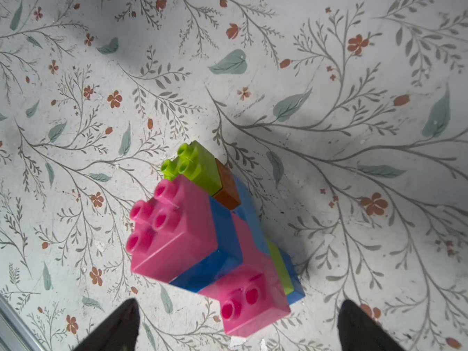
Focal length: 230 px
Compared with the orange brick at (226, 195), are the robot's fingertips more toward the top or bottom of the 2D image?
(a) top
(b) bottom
b
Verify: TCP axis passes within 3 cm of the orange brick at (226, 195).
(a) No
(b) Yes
b
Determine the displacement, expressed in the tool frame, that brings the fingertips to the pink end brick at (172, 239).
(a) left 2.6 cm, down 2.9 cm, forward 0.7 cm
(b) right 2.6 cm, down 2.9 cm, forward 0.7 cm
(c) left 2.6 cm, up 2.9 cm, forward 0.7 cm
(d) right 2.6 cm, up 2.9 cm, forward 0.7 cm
c
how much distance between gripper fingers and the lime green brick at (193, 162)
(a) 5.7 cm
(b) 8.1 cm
b
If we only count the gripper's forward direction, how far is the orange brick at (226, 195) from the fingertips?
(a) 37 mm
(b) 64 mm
b
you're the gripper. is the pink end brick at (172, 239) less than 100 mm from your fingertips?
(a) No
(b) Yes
b
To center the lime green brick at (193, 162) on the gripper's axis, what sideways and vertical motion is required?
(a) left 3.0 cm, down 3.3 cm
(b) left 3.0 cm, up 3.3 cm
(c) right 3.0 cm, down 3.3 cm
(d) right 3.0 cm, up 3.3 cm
b
